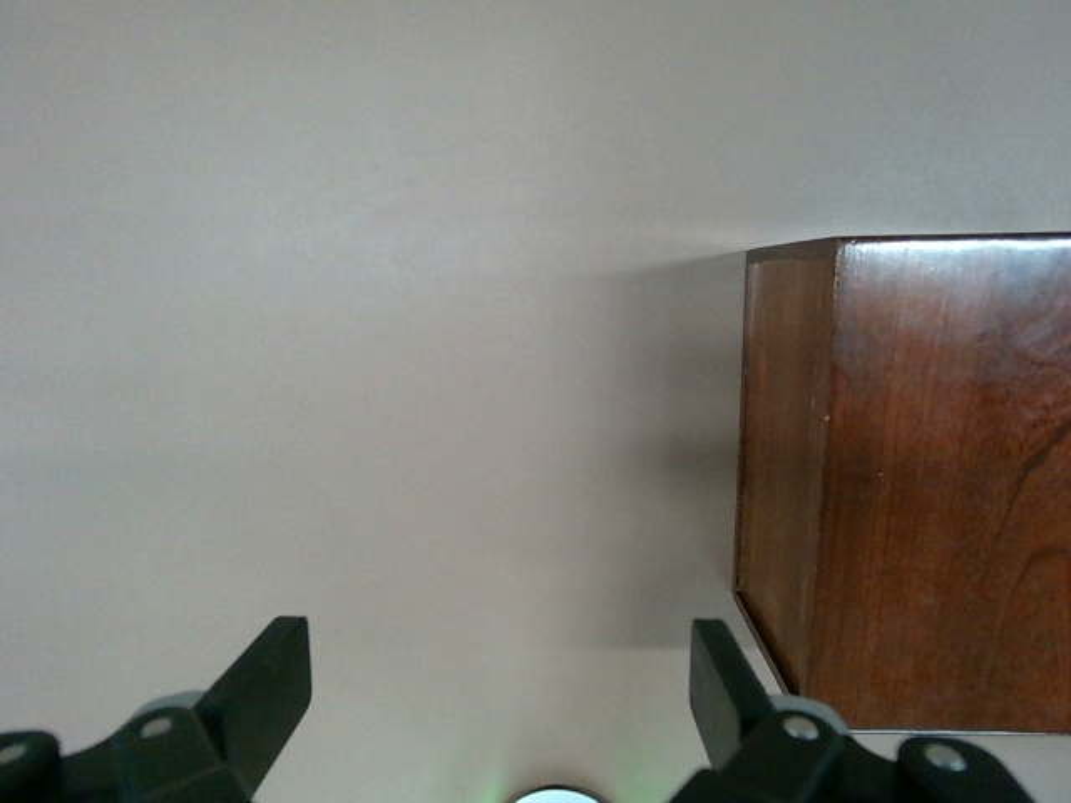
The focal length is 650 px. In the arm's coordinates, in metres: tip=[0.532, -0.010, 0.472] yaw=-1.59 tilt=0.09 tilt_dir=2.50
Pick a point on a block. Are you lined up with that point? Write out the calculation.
Block: at (906, 506)
Going straight down, the gripper lands at: (555, 394)
Gap right in the image: about 0.236 m
Gap up in the image: about -0.045 m
Image right, in the arm's axes = (cos(yaw), sin(yaw)) = (cos(-1.59), sin(-1.59)) = (-0.019, -1.000)
Image up, in the arm's axes = (-sin(yaw), cos(yaw)) = (1.000, -0.019)
Move = gap right * image right + gap up * image up = 0.236 * (-0.019, -1.000) + (-0.045) * (1.000, -0.019) = (-0.049, -0.235) m
New position = tip + move = (0.532, -0.010) + (-0.049, -0.235) = (0.483, -0.245) m
Length of the move = sqrt((-0.049)^2 + (-0.235)^2) = 0.240 m
Lined up (within 0.02 m)? 0.240 >= 0.02, so no
